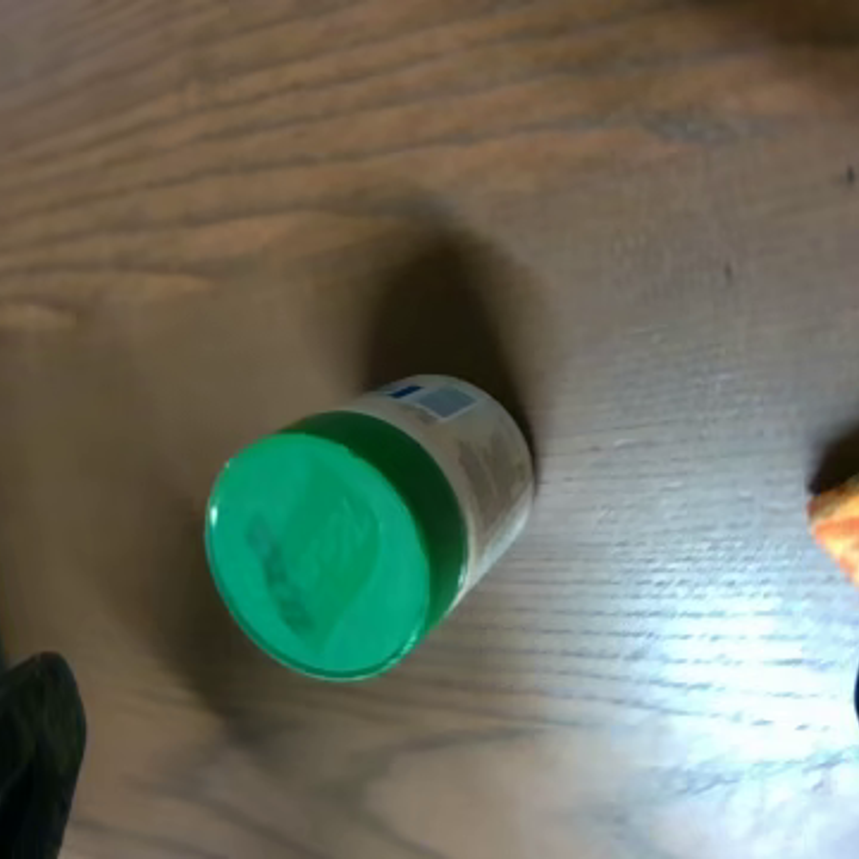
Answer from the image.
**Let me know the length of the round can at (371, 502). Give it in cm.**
about 9.7 cm

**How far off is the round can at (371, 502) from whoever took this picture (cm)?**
about 18.0 cm

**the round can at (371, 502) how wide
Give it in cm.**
about 5.9 cm

